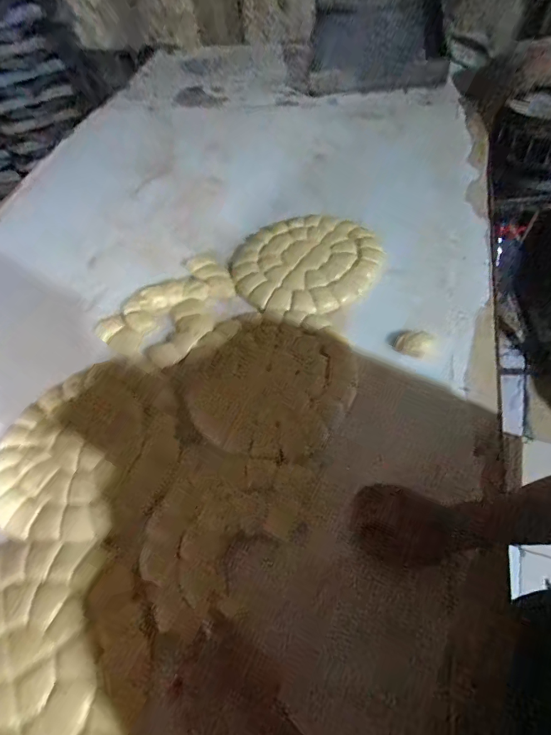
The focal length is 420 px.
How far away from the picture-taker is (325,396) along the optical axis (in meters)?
0.634

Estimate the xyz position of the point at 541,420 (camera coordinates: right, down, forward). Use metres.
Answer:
(1.011, 0.200, 1.588)

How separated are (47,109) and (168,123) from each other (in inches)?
53.25

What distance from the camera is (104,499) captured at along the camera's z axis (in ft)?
1.887

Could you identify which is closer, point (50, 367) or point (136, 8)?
point (50, 367)

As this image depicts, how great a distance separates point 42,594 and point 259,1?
7.076 feet

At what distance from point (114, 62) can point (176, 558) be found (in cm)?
250.9

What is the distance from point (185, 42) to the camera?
2.044 metres

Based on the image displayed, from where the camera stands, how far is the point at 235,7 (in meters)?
1.793

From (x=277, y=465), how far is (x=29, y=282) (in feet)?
2.319

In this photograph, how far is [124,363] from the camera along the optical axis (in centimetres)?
72.2

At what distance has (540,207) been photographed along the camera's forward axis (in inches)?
47.10

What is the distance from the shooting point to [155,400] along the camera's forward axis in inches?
26.25

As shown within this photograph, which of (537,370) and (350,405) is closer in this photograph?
(350,405)

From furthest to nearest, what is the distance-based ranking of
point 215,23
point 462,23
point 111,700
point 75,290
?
1. point 215,23
2. point 462,23
3. point 75,290
4. point 111,700

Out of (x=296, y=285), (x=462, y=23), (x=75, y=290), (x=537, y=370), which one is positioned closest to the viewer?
(x=296, y=285)

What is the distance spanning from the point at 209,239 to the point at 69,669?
81.3 cm

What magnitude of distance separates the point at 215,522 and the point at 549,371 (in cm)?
165.4

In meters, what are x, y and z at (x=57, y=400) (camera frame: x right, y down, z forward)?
(-0.356, 0.054, 0.684)

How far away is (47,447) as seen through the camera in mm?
630

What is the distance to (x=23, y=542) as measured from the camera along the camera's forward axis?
54.7 centimetres

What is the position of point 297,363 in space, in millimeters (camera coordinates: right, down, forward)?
(35, -7, 661)
